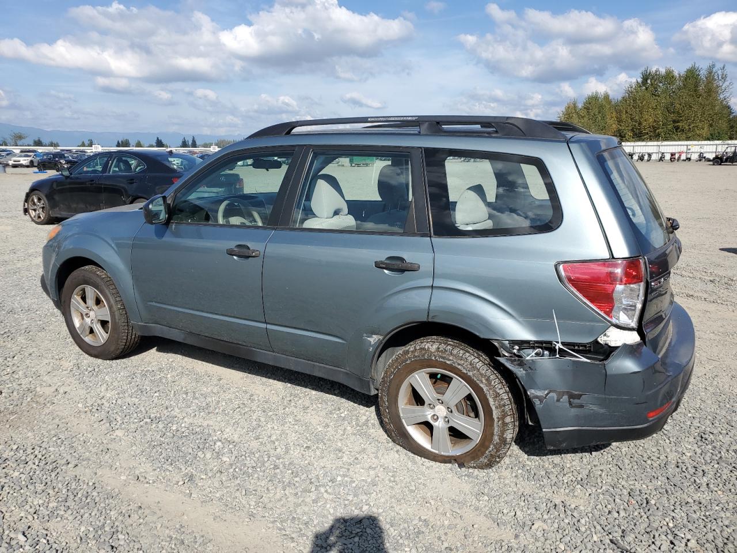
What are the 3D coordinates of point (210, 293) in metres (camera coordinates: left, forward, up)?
(1.12, 3.98, -0.12)

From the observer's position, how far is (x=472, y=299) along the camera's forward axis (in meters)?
3.01

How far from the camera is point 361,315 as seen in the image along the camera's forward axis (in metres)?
3.37

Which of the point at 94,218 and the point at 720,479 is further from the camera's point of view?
the point at 94,218

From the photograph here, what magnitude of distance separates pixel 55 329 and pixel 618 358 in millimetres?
5159

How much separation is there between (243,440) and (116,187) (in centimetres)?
940

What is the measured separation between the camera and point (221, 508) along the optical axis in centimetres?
294

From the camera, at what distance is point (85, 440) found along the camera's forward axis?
355 centimetres

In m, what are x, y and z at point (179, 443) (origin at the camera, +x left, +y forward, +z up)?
(1.19, 3.55, -1.05)

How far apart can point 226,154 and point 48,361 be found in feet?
7.99

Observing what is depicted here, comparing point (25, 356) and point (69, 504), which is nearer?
point (69, 504)

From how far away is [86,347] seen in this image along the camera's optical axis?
189 inches

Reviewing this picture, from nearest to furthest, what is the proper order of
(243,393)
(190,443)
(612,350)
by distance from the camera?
(612,350) < (190,443) < (243,393)

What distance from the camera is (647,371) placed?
9.14 ft

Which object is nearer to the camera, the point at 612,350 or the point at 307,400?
the point at 612,350

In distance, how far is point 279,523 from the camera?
2.83 metres

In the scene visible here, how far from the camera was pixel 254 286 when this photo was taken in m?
3.75

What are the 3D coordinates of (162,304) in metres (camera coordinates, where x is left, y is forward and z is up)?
(1.57, 4.29, -0.21)

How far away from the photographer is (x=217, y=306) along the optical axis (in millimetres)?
3980

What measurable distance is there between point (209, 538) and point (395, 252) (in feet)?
5.75

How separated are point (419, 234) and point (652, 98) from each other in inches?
3356

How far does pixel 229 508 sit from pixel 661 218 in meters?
2.97

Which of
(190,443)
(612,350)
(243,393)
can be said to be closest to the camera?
(612,350)
